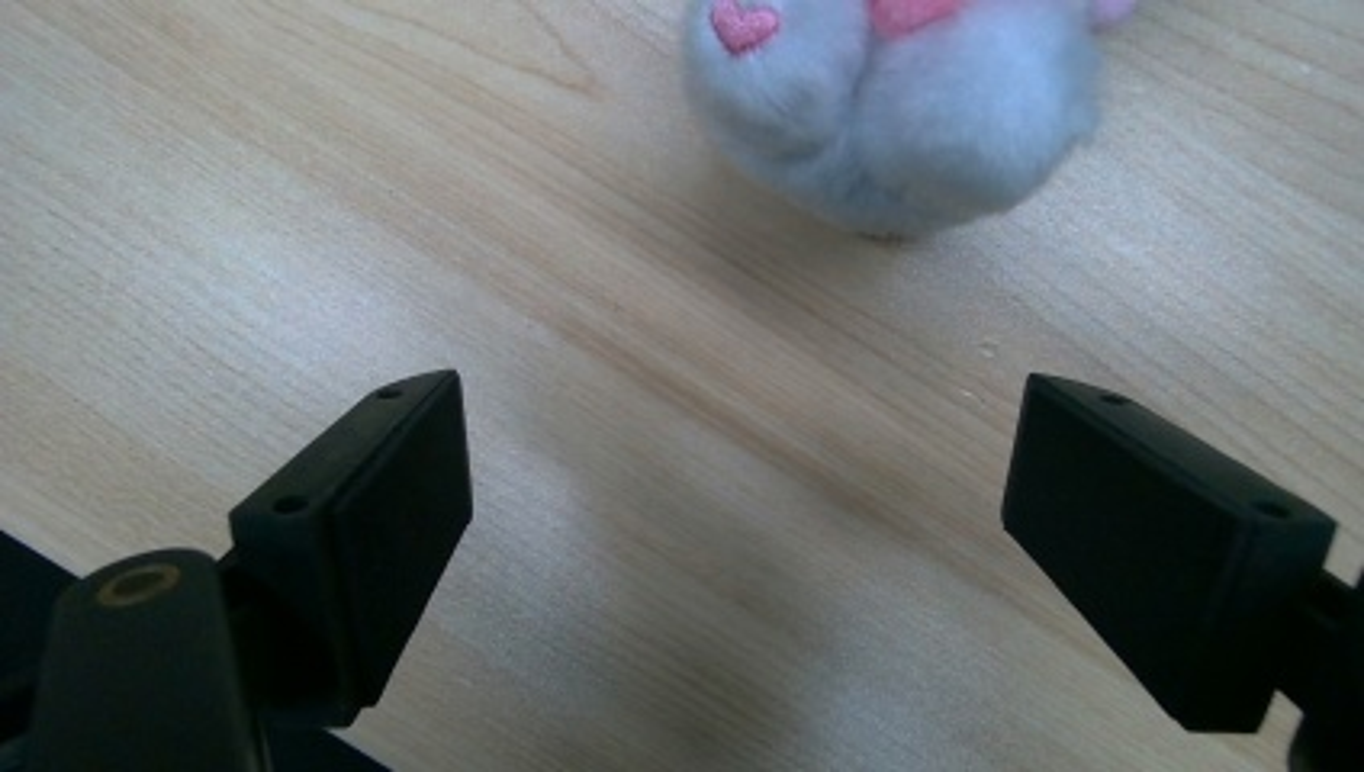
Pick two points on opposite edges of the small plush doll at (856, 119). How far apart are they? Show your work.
Actual span ~ 4.5 cm
Edge pixels: (702, 119), (1095, 119)
Span in the image = 1095 - 702 = 393 px
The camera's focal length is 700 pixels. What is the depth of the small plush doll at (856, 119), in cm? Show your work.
Depth = focal length * actual span / span in the image = 700 * 4.5 / 393 = 8.0 cm
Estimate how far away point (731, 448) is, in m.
0.131
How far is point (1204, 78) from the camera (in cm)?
12.2
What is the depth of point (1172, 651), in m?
0.069
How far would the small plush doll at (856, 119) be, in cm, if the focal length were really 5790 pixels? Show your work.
Depth = focal length * actual span / span in the image = 5790 * 4.5 / 393 = 66.3 cm
